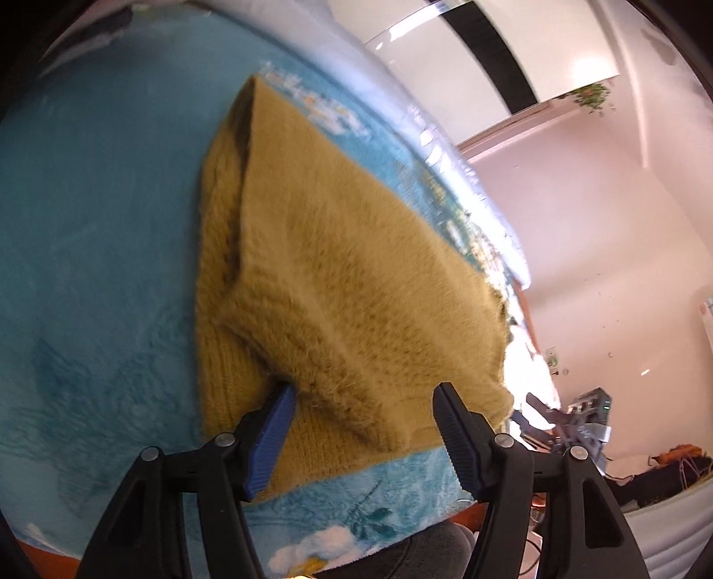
In this picture, how far from the camera is the spot at pixel (545, 181)? Answer: Around 2.14 metres
Work out whether the spot at pixel (522, 177) or the spot at pixel (415, 202) is the more distant one. Answer: The spot at pixel (522, 177)
For the log: distance between the spot at pixel (187, 216) and the spot at pixel (574, 398)? Answer: Around 2.23 metres
Is the spot at pixel (494, 149) farther from the camera than the spot at pixel (475, 212)? Answer yes or no. Answer: Yes
Give me the depth of the spot at pixel (187, 216). Answer: Around 0.13 metres
